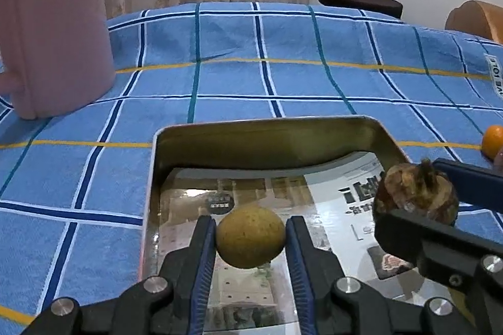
Q: Sweeping your eyes across the image from right to left, which do you reach first, the tall pink jug or the small round tan fruit @ <251, 237>?
A: The small round tan fruit.
Q: If this shot were displayed unmirrored, unlike a selfie preview, is the brown fruit @ <417, 194> on the left or right of the tall pink jug?
A: Right.
Q: To shift a zoomed-in viewing window from the small round tan fruit @ <251, 237> over to the brown fruit @ <417, 194>, would the window move left or right?
A: Right.
Q: Does a band rising from the image's bottom edge touch the tall pink jug before it touches the small round tan fruit @ <251, 237>?
A: No.
